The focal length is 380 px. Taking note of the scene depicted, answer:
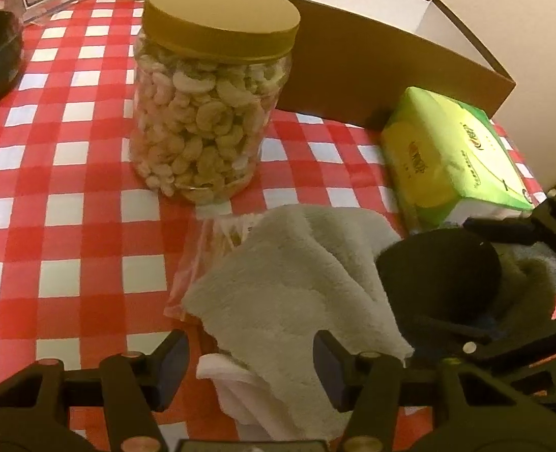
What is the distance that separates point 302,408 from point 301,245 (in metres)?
0.092

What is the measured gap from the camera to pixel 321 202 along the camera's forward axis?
0.312 m

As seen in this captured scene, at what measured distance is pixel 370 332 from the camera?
0.619 ft

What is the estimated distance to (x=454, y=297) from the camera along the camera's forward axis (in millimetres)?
213

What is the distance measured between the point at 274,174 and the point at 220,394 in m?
0.183

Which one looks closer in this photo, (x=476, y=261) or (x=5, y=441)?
(x=5, y=441)

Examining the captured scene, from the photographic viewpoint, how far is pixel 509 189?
0.263m

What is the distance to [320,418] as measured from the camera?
16.8cm

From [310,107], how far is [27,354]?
322 millimetres

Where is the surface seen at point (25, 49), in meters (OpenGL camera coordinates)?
(-0.284, 0.209, -0.330)

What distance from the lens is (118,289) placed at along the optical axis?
0.716ft

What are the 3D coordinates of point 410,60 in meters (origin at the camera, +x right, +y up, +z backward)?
(0.125, 0.154, -0.316)

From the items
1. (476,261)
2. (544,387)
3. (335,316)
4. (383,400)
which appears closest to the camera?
(383,400)

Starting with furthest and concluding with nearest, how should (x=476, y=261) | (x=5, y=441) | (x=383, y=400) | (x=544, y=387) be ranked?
(x=476, y=261) → (x=544, y=387) → (x=383, y=400) → (x=5, y=441)

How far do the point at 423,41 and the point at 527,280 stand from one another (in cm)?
22.2

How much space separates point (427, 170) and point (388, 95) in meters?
0.105

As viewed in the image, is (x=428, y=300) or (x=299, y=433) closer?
(x=299, y=433)

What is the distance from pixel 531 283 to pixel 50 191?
13.49 inches

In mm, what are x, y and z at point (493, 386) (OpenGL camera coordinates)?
(52, -37, -74)

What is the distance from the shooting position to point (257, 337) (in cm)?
18.5

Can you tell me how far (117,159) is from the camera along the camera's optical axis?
276 millimetres

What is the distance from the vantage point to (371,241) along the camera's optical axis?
0.241 metres

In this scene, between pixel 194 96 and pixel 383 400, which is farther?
pixel 194 96
